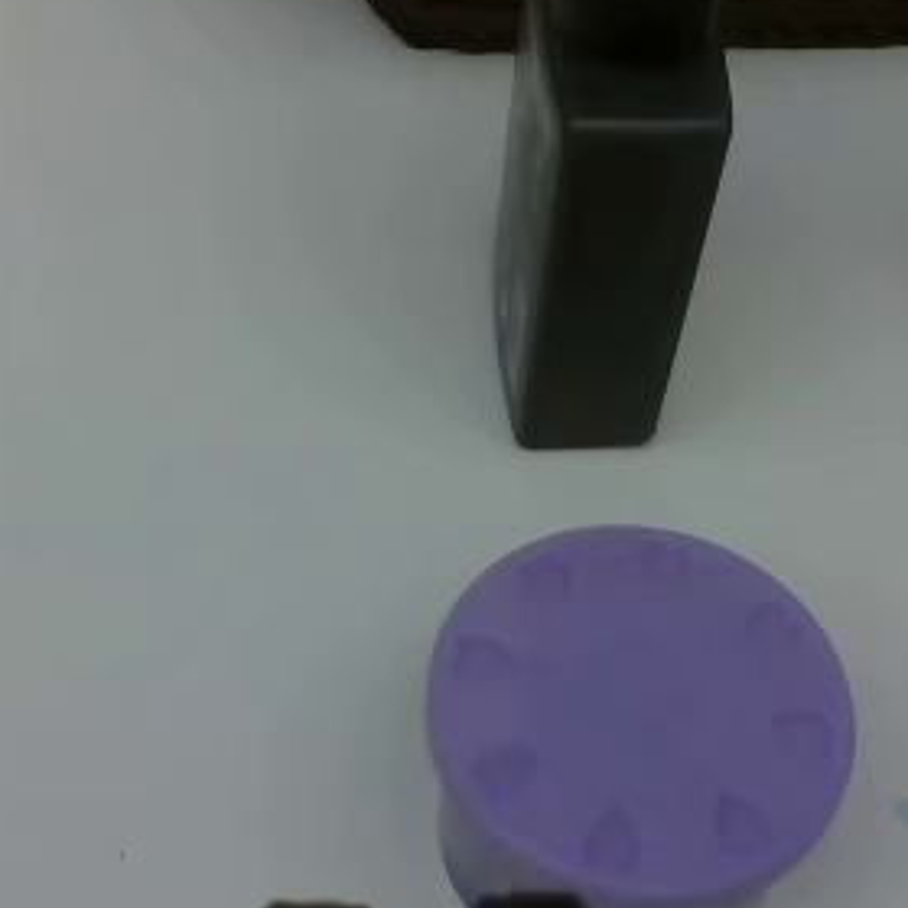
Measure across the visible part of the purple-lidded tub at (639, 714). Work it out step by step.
True span ~ 7.4 cm
Opposite edges: (434, 655), (824, 828)
Span in pixels = sqrt((824 - 434)**2 + (828 - 655)**2) = 427 px
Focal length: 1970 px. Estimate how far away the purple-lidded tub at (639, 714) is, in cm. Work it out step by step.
Distance = focal length * true span / span in pixels = 1970 * 7.4 / 427 = 34.1 cm
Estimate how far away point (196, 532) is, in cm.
43.4
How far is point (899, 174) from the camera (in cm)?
50.5
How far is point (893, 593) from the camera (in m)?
0.430
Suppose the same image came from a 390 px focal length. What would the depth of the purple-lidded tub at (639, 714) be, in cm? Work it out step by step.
Distance = focal length * true span / span in pixels = 390 * 7.4 / 427 = 6.8 cm
